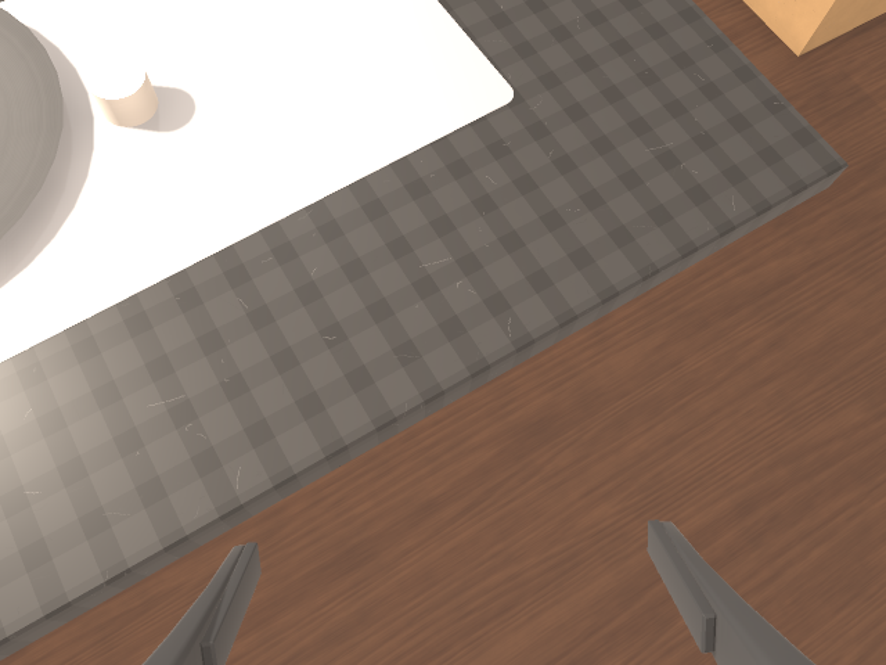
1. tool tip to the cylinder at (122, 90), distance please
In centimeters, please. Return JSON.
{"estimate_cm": 41.1}
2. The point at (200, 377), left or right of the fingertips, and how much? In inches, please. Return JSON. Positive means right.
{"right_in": -5.3}
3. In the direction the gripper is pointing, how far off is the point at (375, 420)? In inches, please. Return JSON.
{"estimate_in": 9.8}
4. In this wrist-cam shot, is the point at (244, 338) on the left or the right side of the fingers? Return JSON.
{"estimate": "left"}
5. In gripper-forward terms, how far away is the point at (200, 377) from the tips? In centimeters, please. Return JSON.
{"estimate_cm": 26.1}
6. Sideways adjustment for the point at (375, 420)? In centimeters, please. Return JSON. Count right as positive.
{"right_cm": -3.5}
